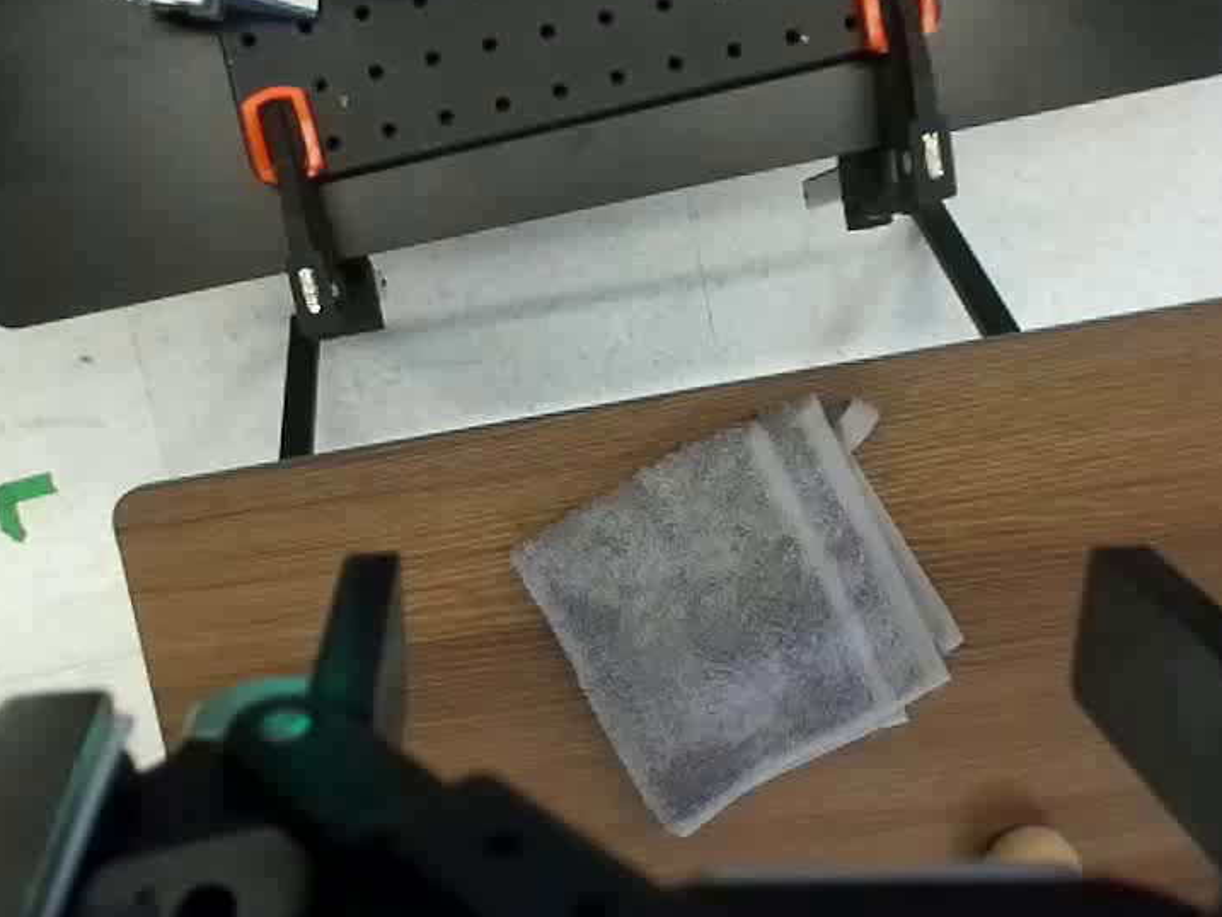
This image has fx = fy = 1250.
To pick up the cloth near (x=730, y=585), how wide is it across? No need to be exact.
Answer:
18 cm
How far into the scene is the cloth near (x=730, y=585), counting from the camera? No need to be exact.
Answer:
65 cm
